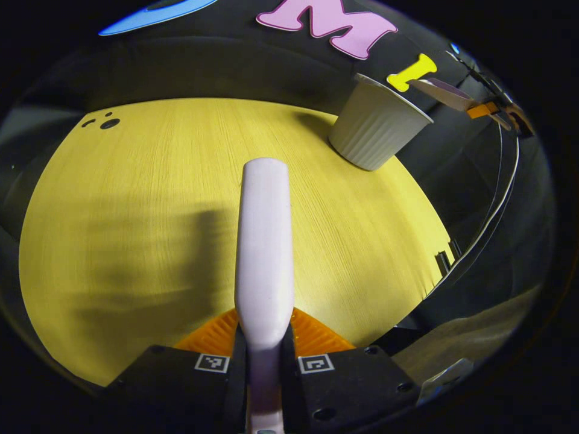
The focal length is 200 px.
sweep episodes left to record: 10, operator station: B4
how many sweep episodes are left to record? There are 10 sweep episodes left to record.
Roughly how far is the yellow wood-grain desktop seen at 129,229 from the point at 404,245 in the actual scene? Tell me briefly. My estimate is 50.9 cm.
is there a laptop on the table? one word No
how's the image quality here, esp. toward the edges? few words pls Fisheye distortion, dark vignetted edges
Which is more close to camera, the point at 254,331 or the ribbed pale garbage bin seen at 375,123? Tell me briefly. It's the point at 254,331.
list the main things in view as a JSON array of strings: ["yellow wood-grain table", "ribbed pale bin", "pale lilac handle-like object", "black and orange gripper", "colored letters", "cables"]
